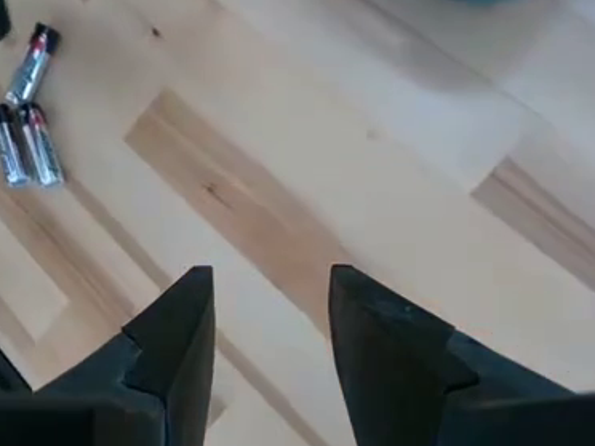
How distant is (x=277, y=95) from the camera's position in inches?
10.23

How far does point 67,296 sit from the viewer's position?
0.908 ft

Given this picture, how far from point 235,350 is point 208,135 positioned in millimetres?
110

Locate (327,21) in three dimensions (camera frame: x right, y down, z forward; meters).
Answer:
(0.014, -0.099, 0.257)

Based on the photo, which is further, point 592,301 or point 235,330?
point 235,330

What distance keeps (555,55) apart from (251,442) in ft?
0.730

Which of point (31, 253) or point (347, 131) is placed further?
point (31, 253)

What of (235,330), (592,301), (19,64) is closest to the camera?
(592,301)

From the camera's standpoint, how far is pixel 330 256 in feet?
0.827

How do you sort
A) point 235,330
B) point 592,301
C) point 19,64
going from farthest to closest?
point 19,64 → point 235,330 → point 592,301

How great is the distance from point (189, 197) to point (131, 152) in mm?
43

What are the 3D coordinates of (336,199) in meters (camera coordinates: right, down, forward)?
(0.017, -0.012, 0.253)

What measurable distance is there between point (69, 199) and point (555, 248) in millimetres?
240

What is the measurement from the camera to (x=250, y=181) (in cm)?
26.0

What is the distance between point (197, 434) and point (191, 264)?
0.591 feet

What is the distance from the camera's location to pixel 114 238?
0.896 ft

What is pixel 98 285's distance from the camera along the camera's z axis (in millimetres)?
274

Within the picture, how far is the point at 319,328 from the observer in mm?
252

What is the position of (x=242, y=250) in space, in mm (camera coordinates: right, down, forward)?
(-28, 14, 260)

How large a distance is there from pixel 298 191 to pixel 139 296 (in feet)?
0.330

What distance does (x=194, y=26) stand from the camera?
0.885ft

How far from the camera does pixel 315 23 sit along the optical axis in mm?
258
